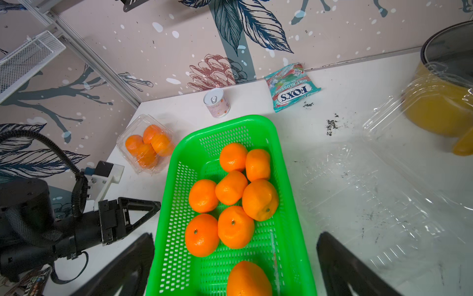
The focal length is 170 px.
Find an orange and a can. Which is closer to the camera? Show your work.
Orange: at (202, 239), depth ≈ 30.5 cm
Can: at (217, 105), depth ≈ 54.2 cm
Depths: 30.5 < 54.2
Closer to the camera: orange
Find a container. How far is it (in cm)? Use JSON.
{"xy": [148, 162], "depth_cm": 51.8}
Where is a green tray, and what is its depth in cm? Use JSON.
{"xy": [181, 274], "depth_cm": 30.6}
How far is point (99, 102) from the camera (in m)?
0.723
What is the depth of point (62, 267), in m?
0.484
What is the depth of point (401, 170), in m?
0.325
